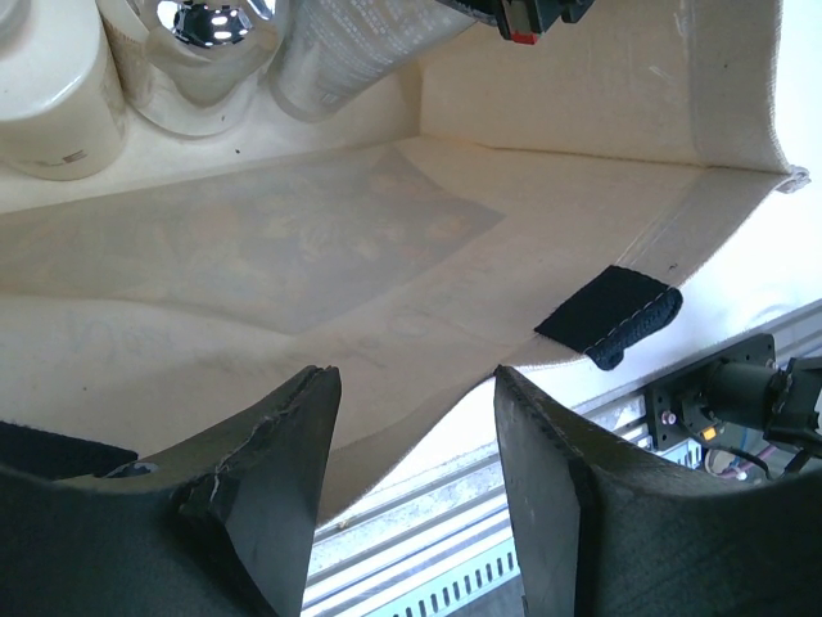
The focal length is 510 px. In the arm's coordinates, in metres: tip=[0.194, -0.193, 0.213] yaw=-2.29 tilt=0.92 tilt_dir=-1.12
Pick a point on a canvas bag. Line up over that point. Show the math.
Canvas bag: pixel (406, 264)
Where the gripper would land: (359, 356)
Offset right in the picture ≈ 0.040 m
Offset up in the picture ≈ 0.036 m
Picture right, in the arm's axes = (cos(yaw), sin(yaw)) = (cos(-2.29), sin(-2.29)) = (-0.659, -0.752)
Picture up, in the arm's axes = (-sin(yaw), cos(yaw)) = (0.752, -0.659)
Move = offset right × picture right + offset up × picture up = 0.040 × (-0.659, -0.752) + 0.036 × (0.752, -0.659) = (0.001, -0.054) m
New position = tip + move = (0.194, -0.193) + (0.001, -0.054) = (0.195, -0.247) m
Length of the move = √(0.001² + (-0.054)²) = 0.054 m
Already lined up (within 0.02 m)? 0.054 ≥ 0.02, so no
